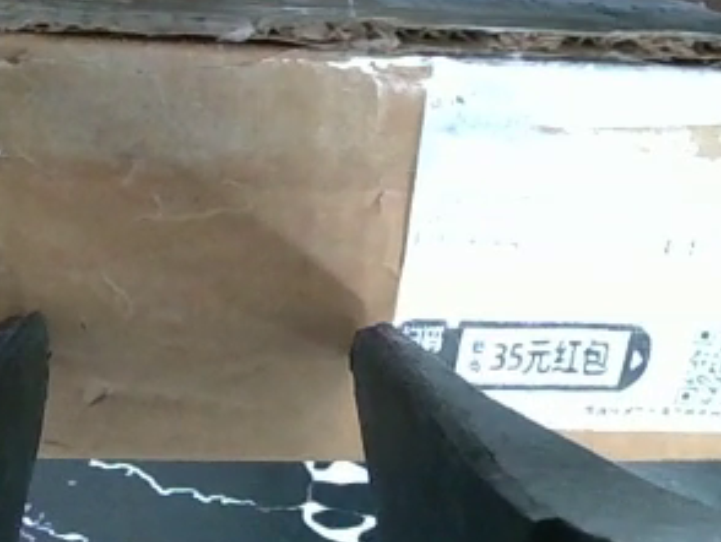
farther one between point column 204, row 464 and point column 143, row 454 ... Point column 204, row 464
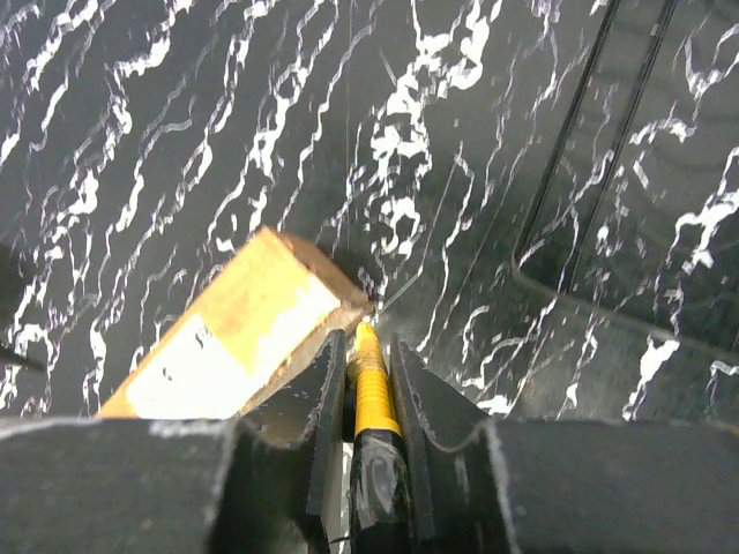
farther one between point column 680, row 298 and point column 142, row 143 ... Point column 142, row 143
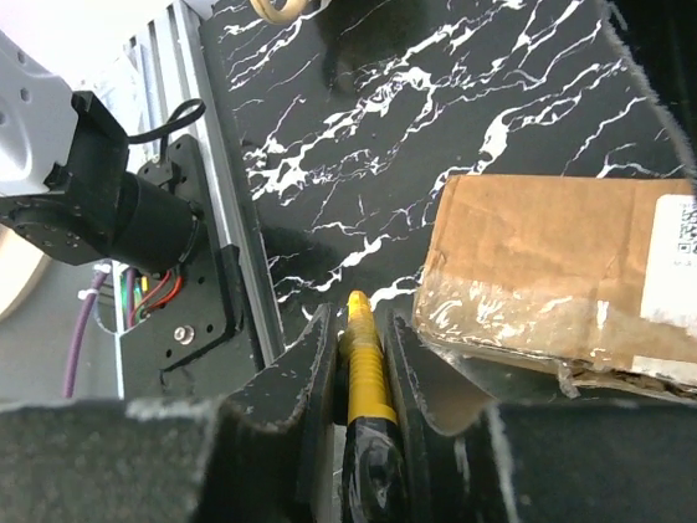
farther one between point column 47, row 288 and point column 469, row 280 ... Point column 47, row 288
